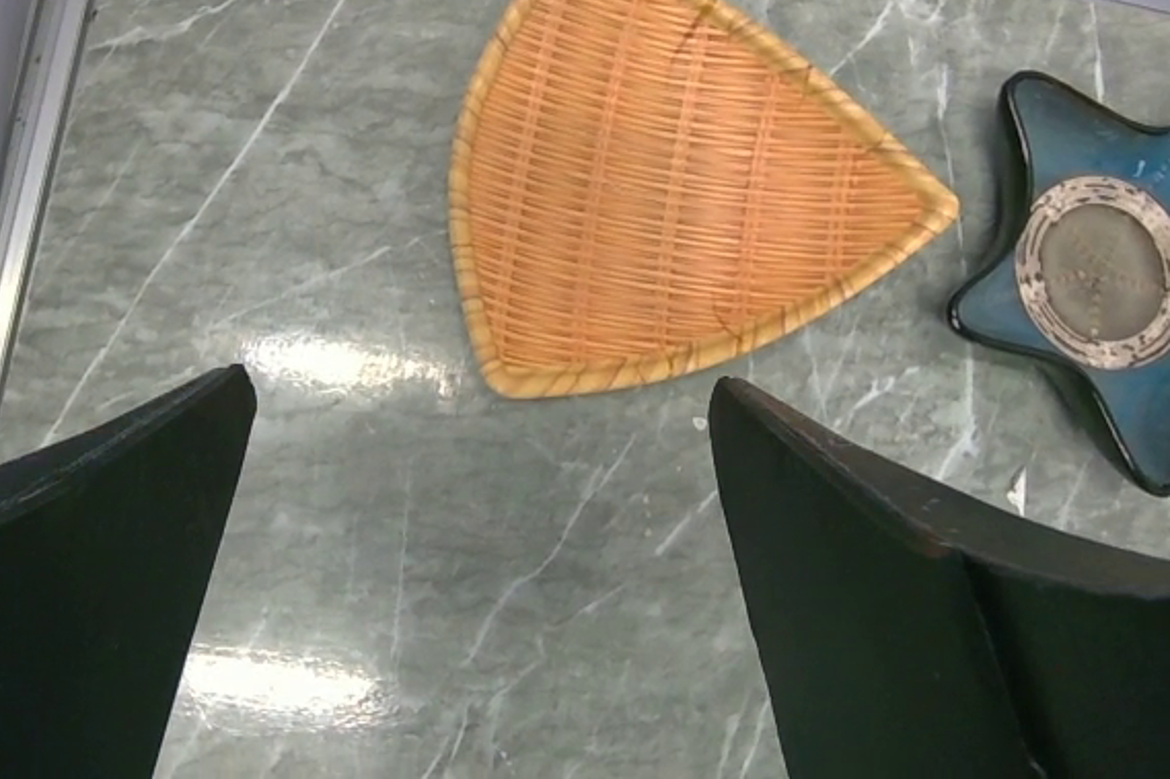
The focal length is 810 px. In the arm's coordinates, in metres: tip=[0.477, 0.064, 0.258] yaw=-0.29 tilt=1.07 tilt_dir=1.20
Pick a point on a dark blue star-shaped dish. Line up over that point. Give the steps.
Dark blue star-shaped dish: at (1072, 290)
Going straight down, the gripper lands at: (427, 418)
Gap right in the image ≈ 0.341 m
Gap up in the image ≈ 0.071 m
Image right, in the arm's axes = (cos(yaw), sin(yaw)) = (cos(-0.29), sin(-0.29)) = (0.958, -0.286)
Image up, in the arm's axes = (-sin(yaw), cos(yaw)) = (0.286, 0.958)
Move = gap right × image right + gap up × image up = 0.341 × (0.958, -0.286) + 0.071 × (0.286, 0.958) = (0.347, -0.030) m
Goal = tip + move = (0.477, 0.064) + (0.347, -0.030) = (0.824, 0.034) m
Length of the move = √(0.347² + (-0.030)²) = 0.348 m
Lined up before moving (within 0.02 m)? 0.348 ≥ 0.02, so no
